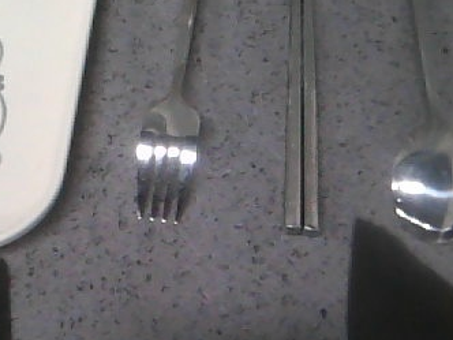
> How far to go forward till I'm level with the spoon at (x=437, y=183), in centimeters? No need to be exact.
15 cm
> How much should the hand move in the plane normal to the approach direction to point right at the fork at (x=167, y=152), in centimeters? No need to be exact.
left: 1 cm, then down: 4 cm
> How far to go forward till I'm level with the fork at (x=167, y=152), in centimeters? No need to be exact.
16 cm
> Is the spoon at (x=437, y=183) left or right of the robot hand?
right
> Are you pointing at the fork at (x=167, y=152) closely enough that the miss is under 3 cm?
no
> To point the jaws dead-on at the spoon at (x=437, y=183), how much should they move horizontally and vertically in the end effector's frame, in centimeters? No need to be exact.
right: 10 cm, then down: 5 cm
